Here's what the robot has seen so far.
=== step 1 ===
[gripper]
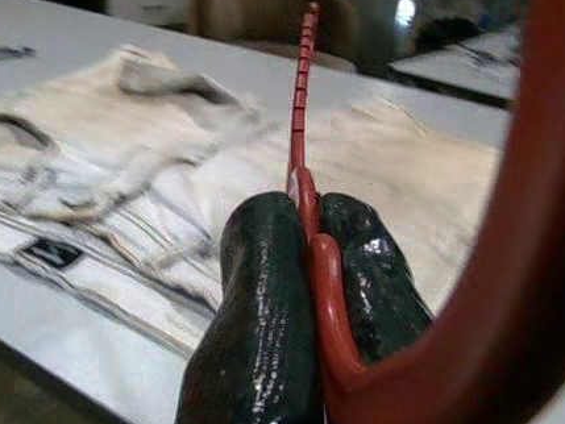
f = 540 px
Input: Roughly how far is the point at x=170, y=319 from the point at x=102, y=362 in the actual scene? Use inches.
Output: 1.7 inches
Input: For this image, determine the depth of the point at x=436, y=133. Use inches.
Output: 24.4 inches
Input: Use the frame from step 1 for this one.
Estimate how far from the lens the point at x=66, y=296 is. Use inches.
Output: 12.0 inches
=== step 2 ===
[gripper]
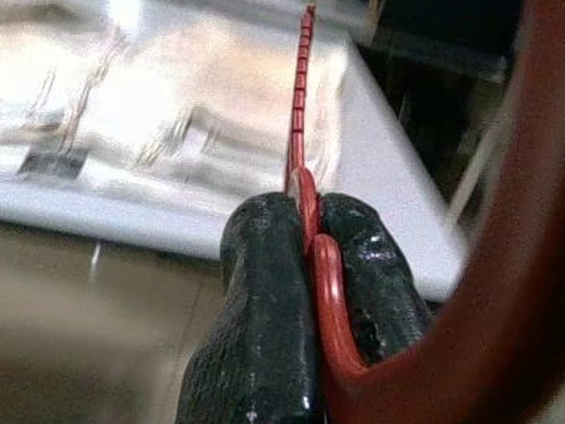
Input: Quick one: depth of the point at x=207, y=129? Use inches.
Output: 17.9 inches
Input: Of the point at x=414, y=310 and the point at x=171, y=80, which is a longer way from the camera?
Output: the point at x=171, y=80
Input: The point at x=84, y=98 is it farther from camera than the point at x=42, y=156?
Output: yes
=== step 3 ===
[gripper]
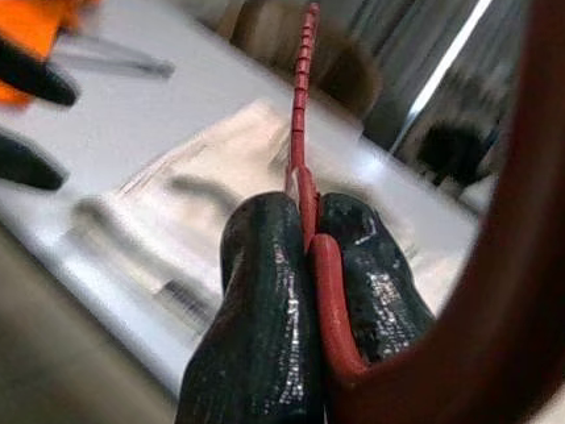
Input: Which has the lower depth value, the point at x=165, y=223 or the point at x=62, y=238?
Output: the point at x=62, y=238
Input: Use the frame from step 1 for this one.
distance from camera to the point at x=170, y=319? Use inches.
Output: 11.7 inches
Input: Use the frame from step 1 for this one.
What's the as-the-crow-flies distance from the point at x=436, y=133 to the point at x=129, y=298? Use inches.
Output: 17.0 inches
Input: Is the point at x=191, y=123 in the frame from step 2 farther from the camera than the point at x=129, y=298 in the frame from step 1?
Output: yes
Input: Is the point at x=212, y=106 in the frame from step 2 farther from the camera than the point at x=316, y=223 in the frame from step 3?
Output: yes
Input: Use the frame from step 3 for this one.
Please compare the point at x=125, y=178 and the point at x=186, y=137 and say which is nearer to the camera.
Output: the point at x=125, y=178
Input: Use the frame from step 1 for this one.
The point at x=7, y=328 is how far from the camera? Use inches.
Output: 11.0 inches
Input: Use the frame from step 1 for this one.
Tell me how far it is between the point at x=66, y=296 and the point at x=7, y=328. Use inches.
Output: 1.4 inches
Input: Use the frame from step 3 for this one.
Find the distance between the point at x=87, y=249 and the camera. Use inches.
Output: 13.7 inches
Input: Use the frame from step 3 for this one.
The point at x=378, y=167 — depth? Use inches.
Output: 32.6 inches
